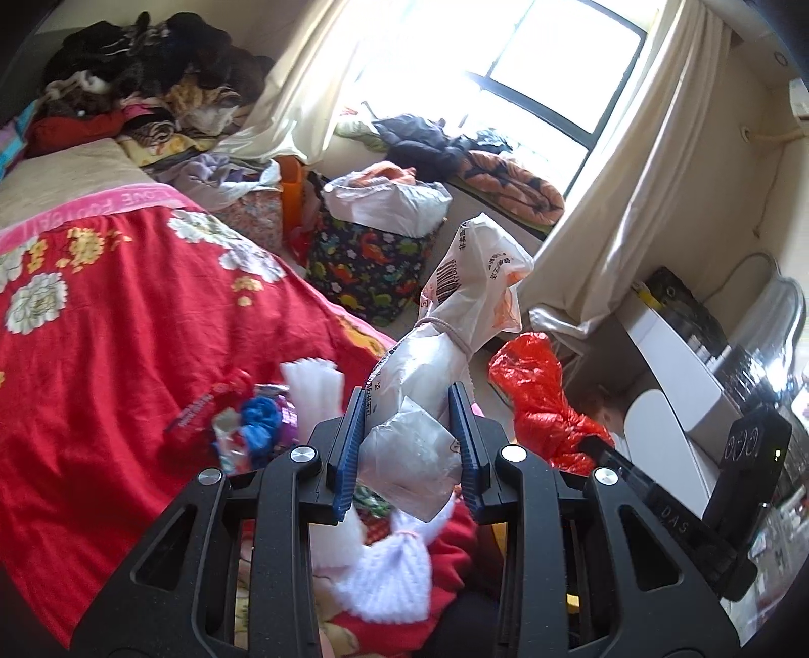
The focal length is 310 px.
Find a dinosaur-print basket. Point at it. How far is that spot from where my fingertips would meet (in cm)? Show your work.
Where the fingertips would meet: at (403, 403), depth ≈ 13.1 cm
Dinosaur-print basket: at (369, 270), depth ≈ 121.2 cm
Ahead = object depth - fingertip depth = 121.2 - 13.1 = 108.1 cm
Right of the fingertips ≈ -13.6 cm
Down from the fingertips ≈ -23.9 cm
Total distance = √(ahead² + right² + down²) = √(108.1² + (-13.6)² + (-23.9)²) = 111.5 cm
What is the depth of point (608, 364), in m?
1.326
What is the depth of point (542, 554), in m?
0.042
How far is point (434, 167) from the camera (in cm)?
131.9
